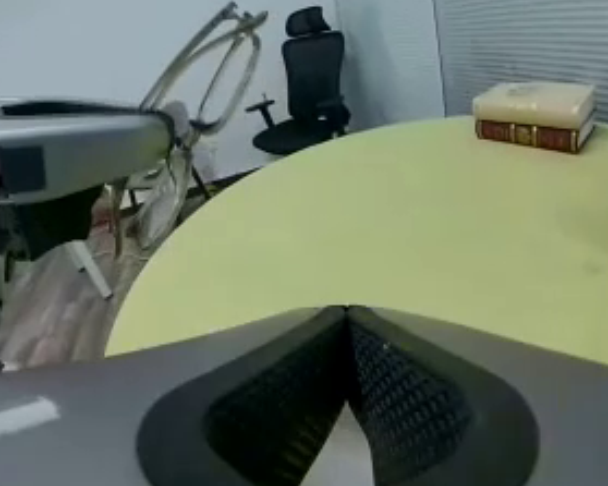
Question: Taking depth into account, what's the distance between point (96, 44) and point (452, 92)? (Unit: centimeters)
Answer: Somewhere around 228.1 centimeters.

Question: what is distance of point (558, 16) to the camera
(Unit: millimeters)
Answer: Point (558, 16) sits about 573 millimeters away.

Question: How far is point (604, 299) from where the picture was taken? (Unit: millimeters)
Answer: It's 261 millimeters away.

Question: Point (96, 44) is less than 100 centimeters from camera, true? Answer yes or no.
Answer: No

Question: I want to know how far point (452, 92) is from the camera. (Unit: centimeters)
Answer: It's roughly 116.8 centimeters from the lens.

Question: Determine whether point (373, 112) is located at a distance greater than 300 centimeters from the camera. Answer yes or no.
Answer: No

